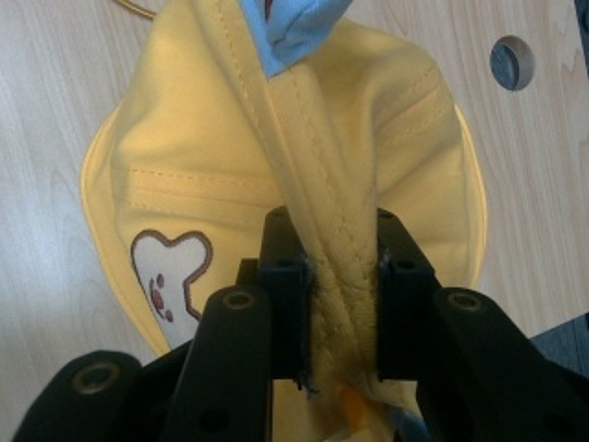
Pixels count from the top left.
Please report how much more distance separates the camera from the point at (536, 220) than from the point at (404, 264). Measure in cm. No need to be exact. Format: JSON
Answer: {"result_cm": 30}
Camera-wise, the point at (356, 363) or the point at (166, 385), which is closer? Format: JSON
Answer: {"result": "point at (166, 385)"}
What's the distance between the point at (52, 157) and the point at (404, 264) in cm? No need to be exact. Format: JSON
Answer: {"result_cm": 26}
The point at (496, 177) vs the point at (553, 348), which is nearer the lens? Format: JSON
Answer: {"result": "point at (496, 177)"}
Find out if the point at (52, 157) is farther than 10 centimeters from the camera
Format: JSON
Answer: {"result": true}
Can you estimate how far the point at (536, 220) is from the point at (166, 385) in cm? No need to be exact. Format: JSON
Answer: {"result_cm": 40}
